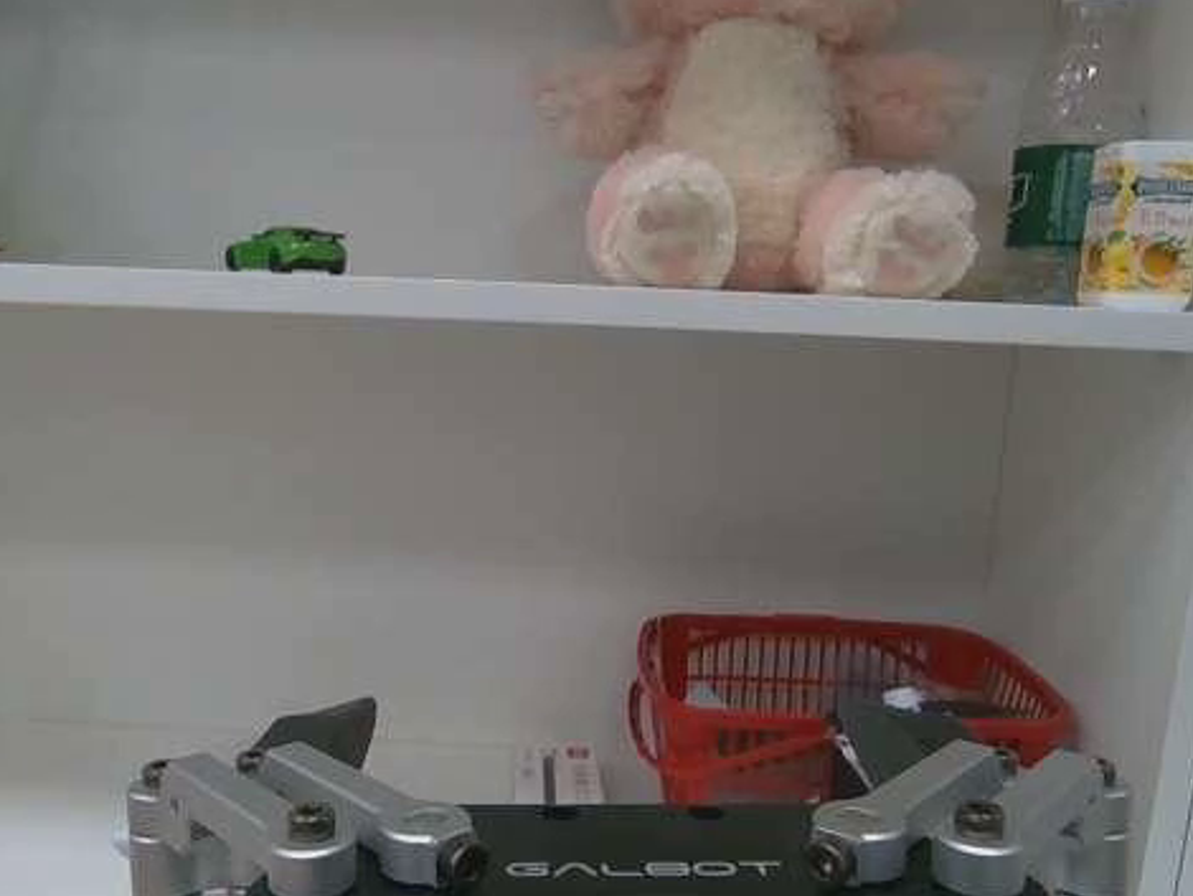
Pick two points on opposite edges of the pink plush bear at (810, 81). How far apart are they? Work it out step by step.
Actual size: about 23.5 cm
Edge pixels: (547, 81), (970, 81)
Size in pixels = 970 - 547 = 423 px
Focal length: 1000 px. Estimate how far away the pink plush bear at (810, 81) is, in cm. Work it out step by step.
Depth = focal length * actual size / size in pixels = 1000 * 23.5 / 423 = 55.6 cm
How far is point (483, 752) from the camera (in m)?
0.75
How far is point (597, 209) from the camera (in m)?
0.50
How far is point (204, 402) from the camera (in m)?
0.72
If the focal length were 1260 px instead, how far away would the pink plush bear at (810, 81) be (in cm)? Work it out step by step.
Depth = focal length * actual size / size in pixels = 1260 * 23.5 / 423 = 70.0 cm
